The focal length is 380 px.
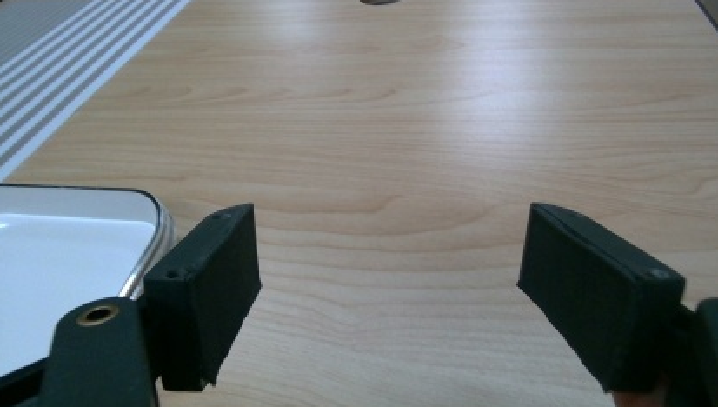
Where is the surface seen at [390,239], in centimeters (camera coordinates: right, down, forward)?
(1.6, 1.8, 18.9)

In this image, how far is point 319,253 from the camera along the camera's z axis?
19.0 cm

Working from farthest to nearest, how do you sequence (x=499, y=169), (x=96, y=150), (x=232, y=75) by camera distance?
(x=232, y=75) → (x=96, y=150) → (x=499, y=169)

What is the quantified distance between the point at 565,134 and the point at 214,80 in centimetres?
26.2

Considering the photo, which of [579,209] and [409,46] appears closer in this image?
[579,209]

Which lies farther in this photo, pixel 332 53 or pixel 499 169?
pixel 332 53

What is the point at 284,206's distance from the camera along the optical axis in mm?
212

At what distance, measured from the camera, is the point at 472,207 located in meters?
0.194

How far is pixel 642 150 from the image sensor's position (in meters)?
0.203

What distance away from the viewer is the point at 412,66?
11.15 inches

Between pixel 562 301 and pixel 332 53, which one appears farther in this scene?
pixel 332 53

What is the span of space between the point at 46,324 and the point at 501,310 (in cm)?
20.8

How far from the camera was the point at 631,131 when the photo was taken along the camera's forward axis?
0.697 ft

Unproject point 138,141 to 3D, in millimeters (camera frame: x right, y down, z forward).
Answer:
(-159, -44, 270)

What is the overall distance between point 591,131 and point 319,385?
200mm

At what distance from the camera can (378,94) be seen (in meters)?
0.266

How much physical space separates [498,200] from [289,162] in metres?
0.124

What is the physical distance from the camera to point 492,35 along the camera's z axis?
29.6cm

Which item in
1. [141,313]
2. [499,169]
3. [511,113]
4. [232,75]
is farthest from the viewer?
[232,75]

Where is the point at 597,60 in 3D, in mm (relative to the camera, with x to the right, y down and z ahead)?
(164, -99, 258)

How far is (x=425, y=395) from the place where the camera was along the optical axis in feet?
0.469

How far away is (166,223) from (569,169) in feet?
0.679

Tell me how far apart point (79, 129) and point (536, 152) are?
329mm
